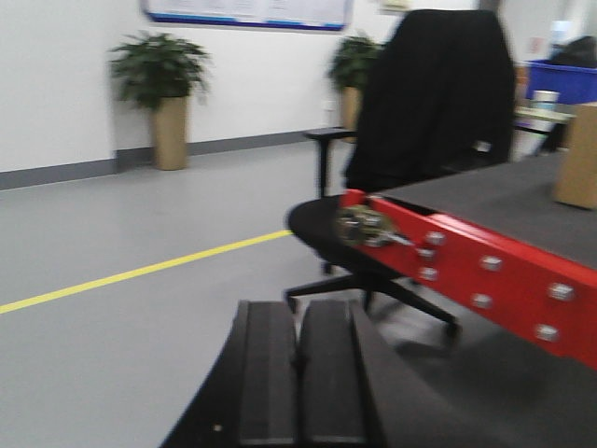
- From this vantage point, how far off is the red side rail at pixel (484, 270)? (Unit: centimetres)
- 63.2 centimetres
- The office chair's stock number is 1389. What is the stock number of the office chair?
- The office chair's stock number is 1389.
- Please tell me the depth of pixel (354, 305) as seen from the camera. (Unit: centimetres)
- 11.3 centimetres
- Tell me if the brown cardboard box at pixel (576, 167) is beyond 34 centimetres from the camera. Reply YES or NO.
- YES
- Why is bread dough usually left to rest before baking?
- It is left to rest so the yeast can make gas and the dough can rise.
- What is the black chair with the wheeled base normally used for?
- It is normally used for sitting at a desk or workstation.
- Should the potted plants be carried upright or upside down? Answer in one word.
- Upright
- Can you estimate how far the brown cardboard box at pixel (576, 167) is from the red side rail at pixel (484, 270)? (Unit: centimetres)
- 32.9 centimetres
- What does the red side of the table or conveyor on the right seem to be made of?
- It seems to be made of painted metal.
